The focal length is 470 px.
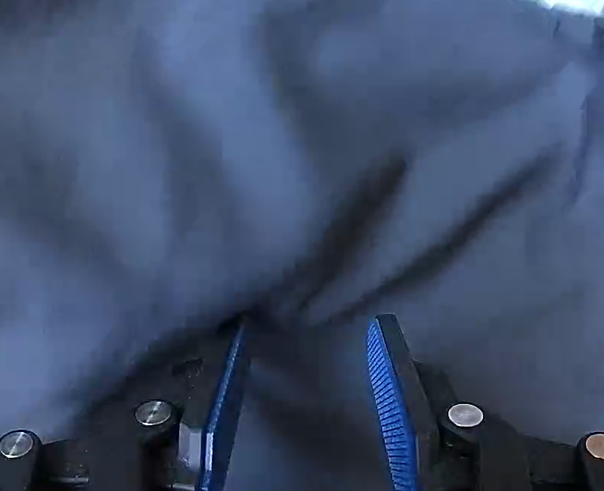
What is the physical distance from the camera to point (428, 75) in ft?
0.59

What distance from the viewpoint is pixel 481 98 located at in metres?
0.19

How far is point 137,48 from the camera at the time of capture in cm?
13.5

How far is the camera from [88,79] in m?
0.13

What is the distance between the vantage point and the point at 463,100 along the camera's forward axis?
186 millimetres

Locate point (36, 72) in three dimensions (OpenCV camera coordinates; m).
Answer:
(-0.083, -0.052, 0.121)

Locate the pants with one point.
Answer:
(171, 110)

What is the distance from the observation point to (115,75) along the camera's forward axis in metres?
0.13

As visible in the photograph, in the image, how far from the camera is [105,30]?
132mm

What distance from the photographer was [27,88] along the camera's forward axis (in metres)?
0.12
